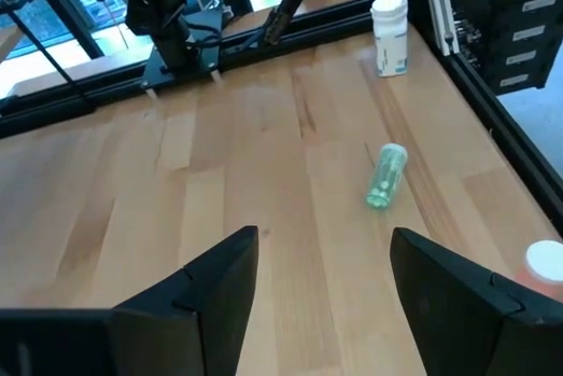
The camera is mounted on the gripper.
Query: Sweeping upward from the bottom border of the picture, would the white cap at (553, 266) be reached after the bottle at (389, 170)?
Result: no
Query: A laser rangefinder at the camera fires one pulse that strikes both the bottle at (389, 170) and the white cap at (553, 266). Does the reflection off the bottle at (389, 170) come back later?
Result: yes
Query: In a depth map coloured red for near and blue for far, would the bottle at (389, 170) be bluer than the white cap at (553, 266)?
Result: yes
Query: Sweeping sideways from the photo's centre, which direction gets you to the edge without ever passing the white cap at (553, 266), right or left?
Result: left
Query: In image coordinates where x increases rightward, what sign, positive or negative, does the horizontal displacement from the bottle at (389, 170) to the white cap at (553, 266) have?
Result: positive
